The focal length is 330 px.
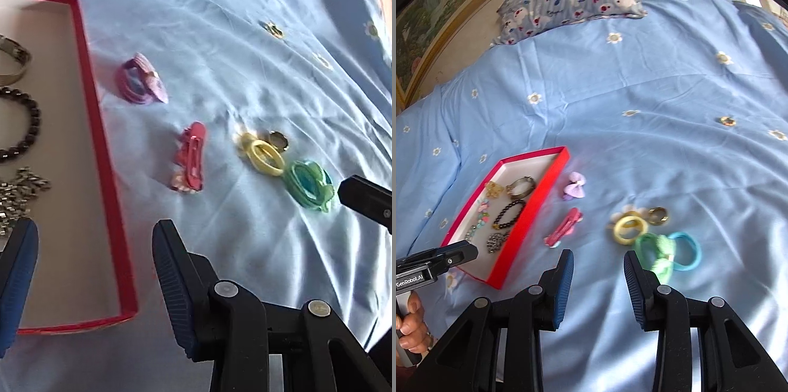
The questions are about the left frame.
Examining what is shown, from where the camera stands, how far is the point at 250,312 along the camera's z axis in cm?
7.9

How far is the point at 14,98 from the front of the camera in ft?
0.62

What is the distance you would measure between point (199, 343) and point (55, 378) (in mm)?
97

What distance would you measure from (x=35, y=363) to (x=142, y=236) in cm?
9.3

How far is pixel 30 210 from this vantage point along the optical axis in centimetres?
16.3

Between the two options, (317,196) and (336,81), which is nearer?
(317,196)

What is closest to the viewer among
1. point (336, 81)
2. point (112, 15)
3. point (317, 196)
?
point (317, 196)

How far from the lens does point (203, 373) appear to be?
15.9 cm

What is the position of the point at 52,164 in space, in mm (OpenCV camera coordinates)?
(-87, -19, 183)

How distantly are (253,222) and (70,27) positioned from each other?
0.23 metres

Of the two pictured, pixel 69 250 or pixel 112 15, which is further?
pixel 112 15

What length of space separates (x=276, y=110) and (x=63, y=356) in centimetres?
30.2

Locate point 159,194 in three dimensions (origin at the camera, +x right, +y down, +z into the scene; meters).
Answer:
(-0.023, -0.001, 0.208)

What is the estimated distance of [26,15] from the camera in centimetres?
23.5

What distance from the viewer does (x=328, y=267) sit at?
236 mm

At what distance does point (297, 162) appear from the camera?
0.28 m

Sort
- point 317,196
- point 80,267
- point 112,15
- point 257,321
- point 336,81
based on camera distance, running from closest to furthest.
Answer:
point 257,321
point 80,267
point 317,196
point 112,15
point 336,81

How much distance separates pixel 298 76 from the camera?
1.300 ft

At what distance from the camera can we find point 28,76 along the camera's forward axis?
8.07 inches

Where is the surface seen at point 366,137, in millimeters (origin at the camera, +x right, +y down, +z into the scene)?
(250, -69, 415)

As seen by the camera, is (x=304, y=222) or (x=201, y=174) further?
(x=304, y=222)

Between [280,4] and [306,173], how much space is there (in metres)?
0.43

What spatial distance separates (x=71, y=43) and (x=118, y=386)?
25.5 centimetres
